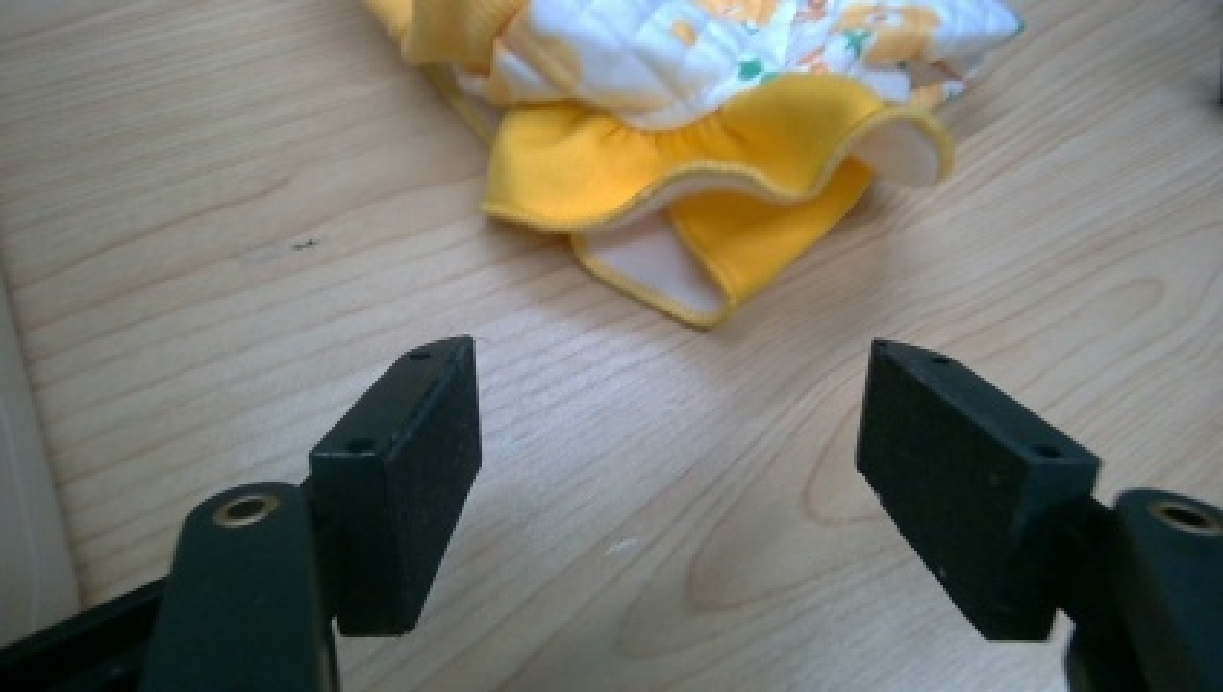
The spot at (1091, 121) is 0.000 m above the work surface.
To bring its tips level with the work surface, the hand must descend 0.018 m.
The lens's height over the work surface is 0.118 m.
